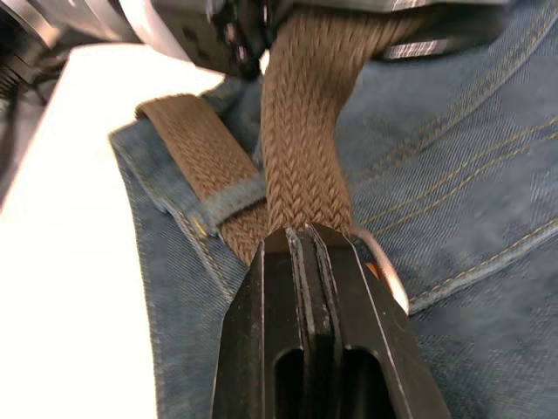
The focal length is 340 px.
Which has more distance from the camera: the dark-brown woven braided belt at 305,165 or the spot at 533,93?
spot at 533,93
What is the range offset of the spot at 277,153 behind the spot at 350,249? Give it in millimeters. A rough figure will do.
26
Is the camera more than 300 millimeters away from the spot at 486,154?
No
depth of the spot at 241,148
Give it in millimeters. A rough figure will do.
152
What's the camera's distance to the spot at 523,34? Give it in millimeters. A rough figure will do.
153
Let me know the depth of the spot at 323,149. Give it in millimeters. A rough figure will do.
105
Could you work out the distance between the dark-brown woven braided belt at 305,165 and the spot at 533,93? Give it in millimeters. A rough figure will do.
113
